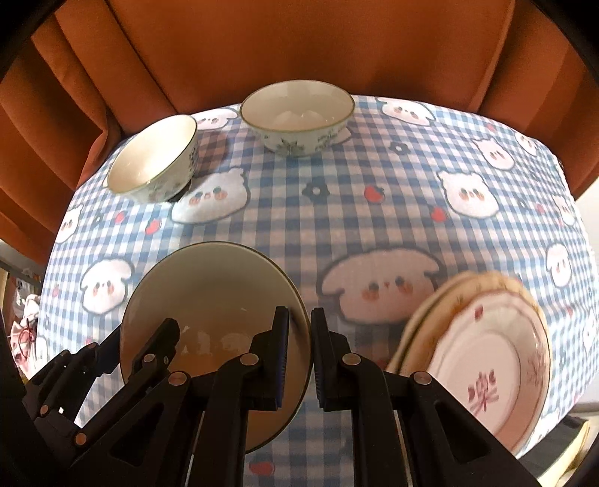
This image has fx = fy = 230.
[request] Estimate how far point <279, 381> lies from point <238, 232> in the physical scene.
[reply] approx. 18.2 cm
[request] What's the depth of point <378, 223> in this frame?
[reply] approx. 22.4 cm
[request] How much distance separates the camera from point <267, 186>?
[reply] approx. 25.1 cm
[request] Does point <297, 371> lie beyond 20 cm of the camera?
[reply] no
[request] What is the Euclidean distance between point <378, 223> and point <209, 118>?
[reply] approx. 32.9 cm
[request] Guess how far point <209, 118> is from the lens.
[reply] approx. 32.7 cm
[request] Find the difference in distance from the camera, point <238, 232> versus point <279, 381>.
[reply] approx. 16.0 cm
